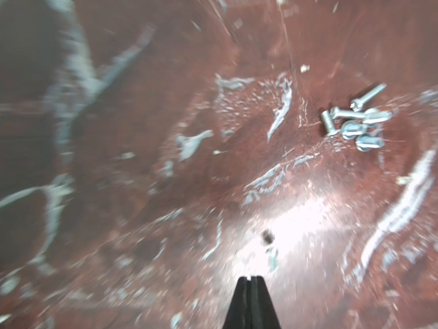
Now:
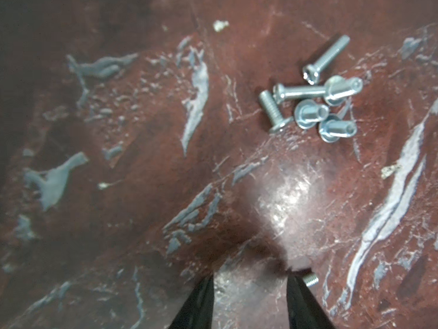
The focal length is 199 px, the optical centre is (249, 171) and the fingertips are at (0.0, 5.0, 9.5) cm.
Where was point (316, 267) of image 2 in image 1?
[340, 240]
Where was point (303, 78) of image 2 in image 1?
[350, 106]
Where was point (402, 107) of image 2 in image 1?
[417, 136]
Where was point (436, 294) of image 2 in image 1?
[434, 290]
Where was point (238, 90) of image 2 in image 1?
[308, 108]
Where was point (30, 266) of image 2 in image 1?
[164, 193]
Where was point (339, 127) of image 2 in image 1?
[371, 141]
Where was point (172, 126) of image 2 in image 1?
[264, 124]
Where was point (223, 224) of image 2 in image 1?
[282, 193]
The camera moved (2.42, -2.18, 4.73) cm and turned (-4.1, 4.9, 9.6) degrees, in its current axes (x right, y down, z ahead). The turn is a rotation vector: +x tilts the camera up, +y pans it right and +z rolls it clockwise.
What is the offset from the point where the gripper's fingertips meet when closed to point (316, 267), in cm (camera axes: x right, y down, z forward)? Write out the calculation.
Same point in image 1: (340, 240)
Lens distortion: small
With the camera's turn undone = (340, 240) rotated by (4.1, -4.9, -9.6) degrees = (327, 209)
Parallax in y = 209 - 267 = -58 px
Pixels from centre = 209 - 171 = 38 px
Depth = (focal length * move down - pixels from centre * move ahead) / parallax = (199 * (-2.18) - 38 * 4.73) / (-58) = (-433.82 - 179.74) / (-58) = -613.56 / (-58) = 10.6 cm
Right of the camera ≈ 3.6 cm
Down from the camera ≈ 4.8 cm
From the fingertips = (right, down, depth) - fingertips = (3.6, 4.8, 10.6) - (0.0, 5.0, 9.5) = (3.6, -0.2, 1.1) cm
Between the fingers? maybe
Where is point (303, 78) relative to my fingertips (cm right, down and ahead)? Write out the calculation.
Same point in image 1: (350, 106)
Lens distortion: small, but non-square pixels can throw off triangulation
Estimated depth ≈ 8.6 cm
Right of the camera ≈ 2.3 cm
Down from the camera ≈ -3.8 cm
From the fingertips = (right, down, depth) - fingertips = (2.3, -3.8, 8.6) - (0.0, 5.0, 9.5) = (2.3, -8.8, -0.9) cm
Between the fingers? no
